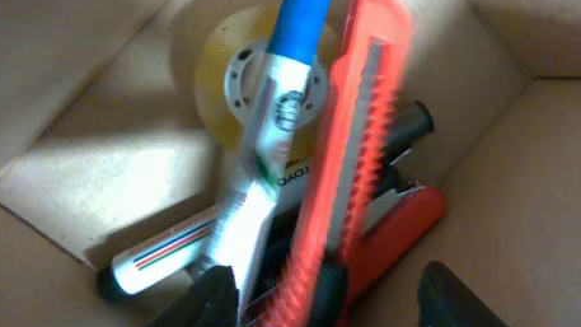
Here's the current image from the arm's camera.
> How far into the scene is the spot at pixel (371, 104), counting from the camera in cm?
12.6 cm
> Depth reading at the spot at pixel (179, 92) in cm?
15.4 cm
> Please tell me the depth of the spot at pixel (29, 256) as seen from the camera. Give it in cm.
14.6 cm
